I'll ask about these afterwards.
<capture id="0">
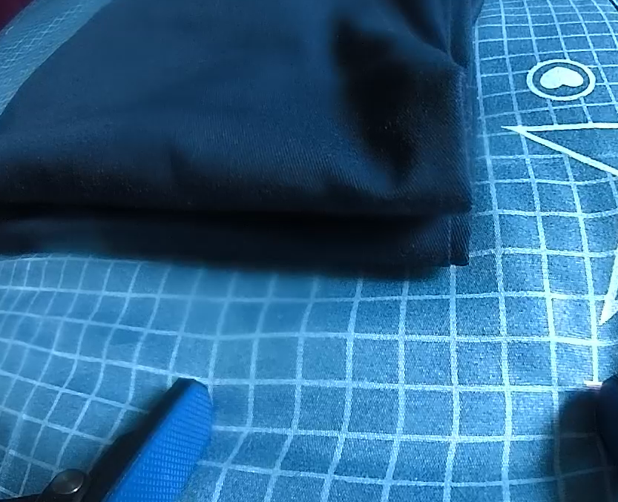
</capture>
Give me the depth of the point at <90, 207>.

~16.0 cm.

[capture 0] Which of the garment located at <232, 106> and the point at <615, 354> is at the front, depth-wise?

The point at <615, 354>.

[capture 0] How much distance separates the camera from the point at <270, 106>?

~14.7 cm.

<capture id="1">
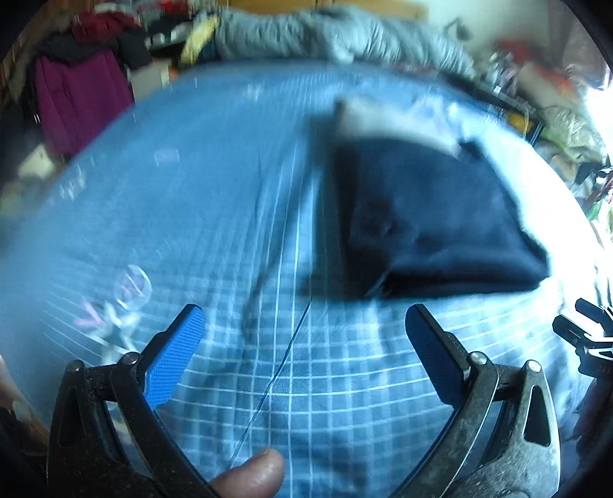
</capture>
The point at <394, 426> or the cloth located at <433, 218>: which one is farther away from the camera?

The cloth located at <433, 218>.

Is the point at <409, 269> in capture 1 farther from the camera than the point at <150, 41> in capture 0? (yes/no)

No.

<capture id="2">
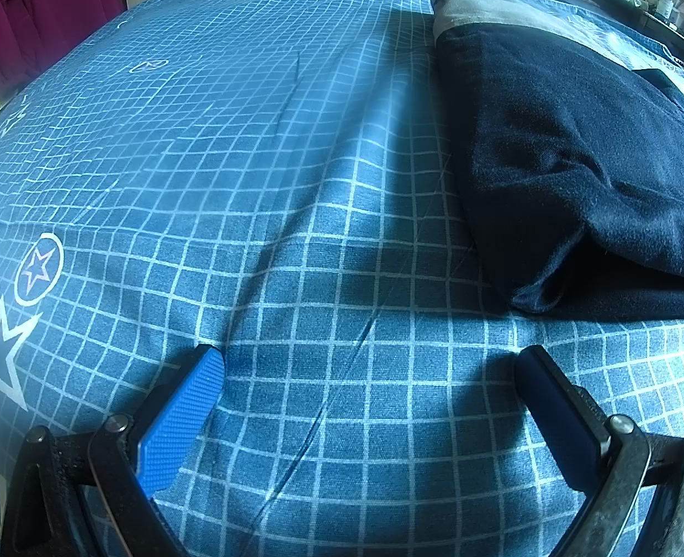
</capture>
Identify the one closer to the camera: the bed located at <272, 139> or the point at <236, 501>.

The point at <236, 501>.

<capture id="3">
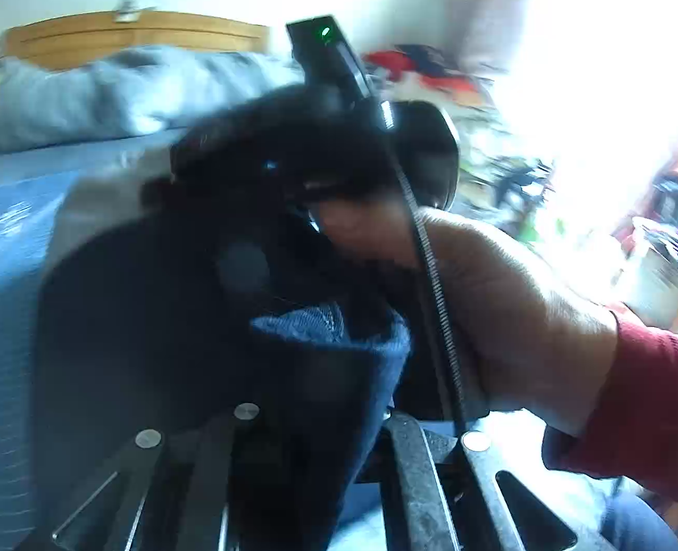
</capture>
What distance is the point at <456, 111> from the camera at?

~143.3 cm.

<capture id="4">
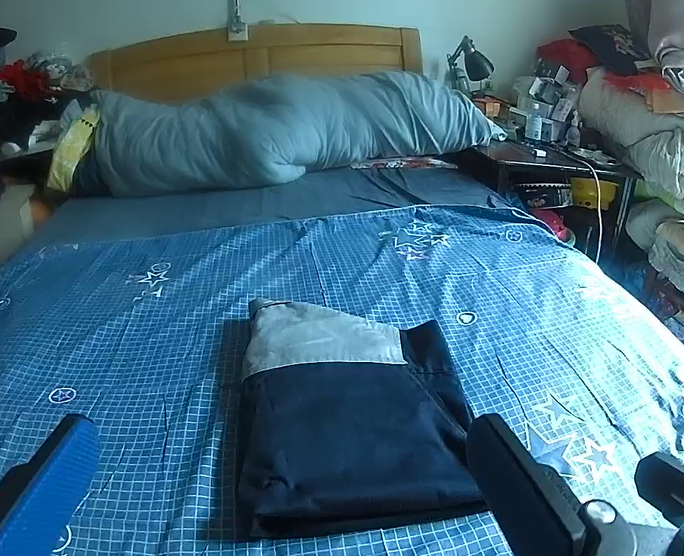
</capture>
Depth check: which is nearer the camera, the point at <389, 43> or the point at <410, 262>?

The point at <410, 262>.

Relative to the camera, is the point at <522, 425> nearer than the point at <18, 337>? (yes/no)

Yes.

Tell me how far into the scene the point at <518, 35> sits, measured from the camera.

~183.3 cm.

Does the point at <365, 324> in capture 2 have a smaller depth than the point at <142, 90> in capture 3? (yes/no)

Yes.

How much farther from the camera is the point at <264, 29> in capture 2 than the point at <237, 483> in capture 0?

13.9 cm.

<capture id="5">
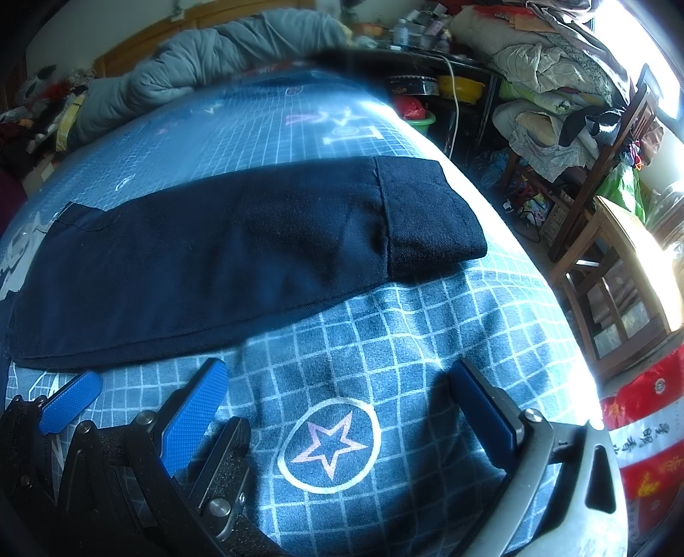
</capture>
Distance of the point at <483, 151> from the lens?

~102.9 cm.

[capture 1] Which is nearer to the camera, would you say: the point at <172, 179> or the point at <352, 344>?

The point at <352, 344>.

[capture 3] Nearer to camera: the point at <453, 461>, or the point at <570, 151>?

The point at <453, 461>.

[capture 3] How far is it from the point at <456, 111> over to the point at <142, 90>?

~143.4 cm.

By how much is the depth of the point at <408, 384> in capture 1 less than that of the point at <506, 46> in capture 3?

124.9 cm.

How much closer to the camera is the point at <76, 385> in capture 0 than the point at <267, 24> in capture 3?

125.6 cm.

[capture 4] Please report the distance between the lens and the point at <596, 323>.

~66.9 cm.

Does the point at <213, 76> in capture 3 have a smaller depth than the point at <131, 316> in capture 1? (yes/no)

No.

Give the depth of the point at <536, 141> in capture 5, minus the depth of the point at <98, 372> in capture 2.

57.1 cm.

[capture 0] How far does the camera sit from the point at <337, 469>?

~9.3 cm.

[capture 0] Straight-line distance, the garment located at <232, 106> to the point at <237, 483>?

~11.5 cm.

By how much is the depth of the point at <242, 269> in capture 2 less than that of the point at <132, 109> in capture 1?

43.9 cm.

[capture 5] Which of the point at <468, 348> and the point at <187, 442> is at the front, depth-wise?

The point at <187, 442>.

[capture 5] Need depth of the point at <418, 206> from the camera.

~20.6 cm.

